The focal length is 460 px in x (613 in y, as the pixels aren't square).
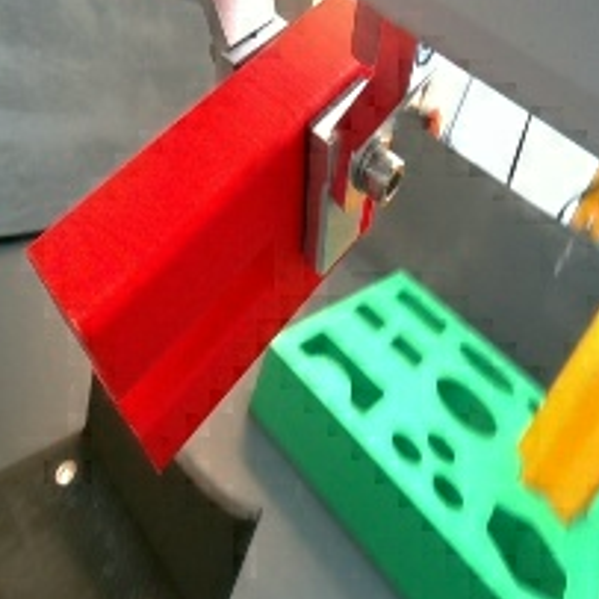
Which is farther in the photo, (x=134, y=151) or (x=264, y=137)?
(x=134, y=151)

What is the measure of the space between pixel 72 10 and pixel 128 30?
0.061m

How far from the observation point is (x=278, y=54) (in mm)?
123

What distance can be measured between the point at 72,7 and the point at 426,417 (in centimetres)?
43.2

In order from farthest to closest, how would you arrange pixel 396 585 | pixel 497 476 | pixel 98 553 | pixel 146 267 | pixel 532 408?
pixel 532 408, pixel 497 476, pixel 396 585, pixel 98 553, pixel 146 267

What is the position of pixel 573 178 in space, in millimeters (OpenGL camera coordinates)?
(331, 110, -572)

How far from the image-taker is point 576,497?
31.7 cm

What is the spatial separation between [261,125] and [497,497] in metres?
0.279

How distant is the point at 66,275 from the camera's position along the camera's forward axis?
0.303ft

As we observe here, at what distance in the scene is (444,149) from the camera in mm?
572

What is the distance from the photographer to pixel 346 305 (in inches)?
16.09

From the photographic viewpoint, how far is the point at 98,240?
95 millimetres

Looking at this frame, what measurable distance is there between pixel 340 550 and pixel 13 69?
0.395m

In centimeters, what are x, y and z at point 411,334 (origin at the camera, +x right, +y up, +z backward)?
(10.0, -2.4, -42.0)

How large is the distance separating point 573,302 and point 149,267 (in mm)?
525

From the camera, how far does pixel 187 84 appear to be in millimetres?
535

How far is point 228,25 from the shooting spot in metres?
0.135

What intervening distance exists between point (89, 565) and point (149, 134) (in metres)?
0.353

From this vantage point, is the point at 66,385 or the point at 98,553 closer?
the point at 98,553

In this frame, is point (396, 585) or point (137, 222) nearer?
point (137, 222)

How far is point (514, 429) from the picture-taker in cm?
38.2

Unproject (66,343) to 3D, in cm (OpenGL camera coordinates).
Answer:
(-16.7, -2.4, -31.9)

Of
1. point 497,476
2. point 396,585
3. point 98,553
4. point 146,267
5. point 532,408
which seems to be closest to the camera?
point 146,267
